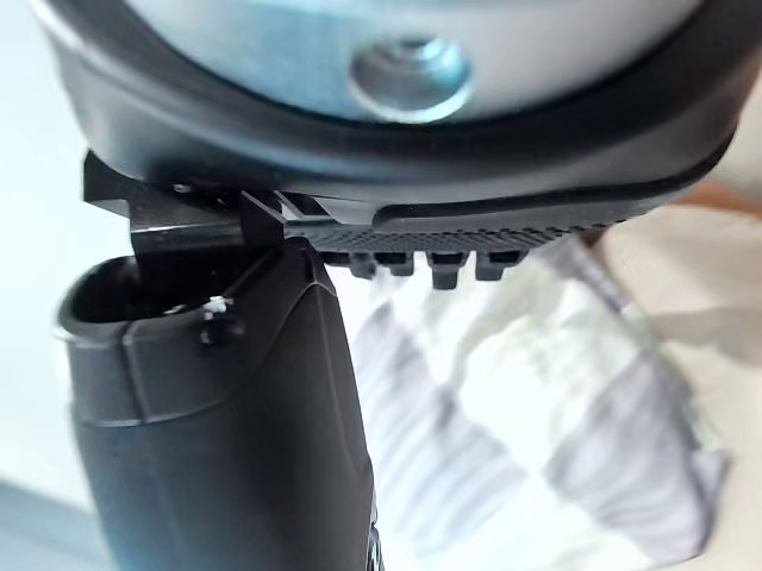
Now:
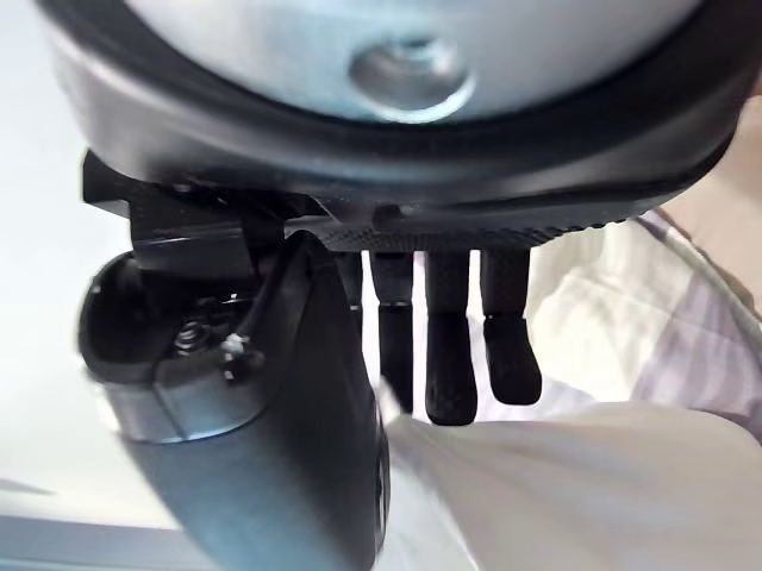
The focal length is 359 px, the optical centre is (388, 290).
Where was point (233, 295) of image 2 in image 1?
moved
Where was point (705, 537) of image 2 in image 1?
out of view
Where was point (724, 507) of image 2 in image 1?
out of view
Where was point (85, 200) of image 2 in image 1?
on the gripper
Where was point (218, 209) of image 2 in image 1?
on the gripper
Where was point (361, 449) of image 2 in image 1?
on the gripper
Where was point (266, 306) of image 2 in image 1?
on the gripper
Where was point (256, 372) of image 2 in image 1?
on the gripper
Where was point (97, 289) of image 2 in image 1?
on the gripper
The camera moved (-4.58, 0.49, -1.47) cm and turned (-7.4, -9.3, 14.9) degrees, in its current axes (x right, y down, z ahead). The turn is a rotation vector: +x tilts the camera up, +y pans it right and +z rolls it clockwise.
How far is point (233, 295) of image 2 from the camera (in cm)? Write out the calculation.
Same point in image 1: it moved, so can't triangulate
Depth by eye ≈ 5.7 cm
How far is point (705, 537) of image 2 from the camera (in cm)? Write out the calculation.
Same point in image 1: out of view, so can't triangulate
Depth by eye ≈ 16.2 cm
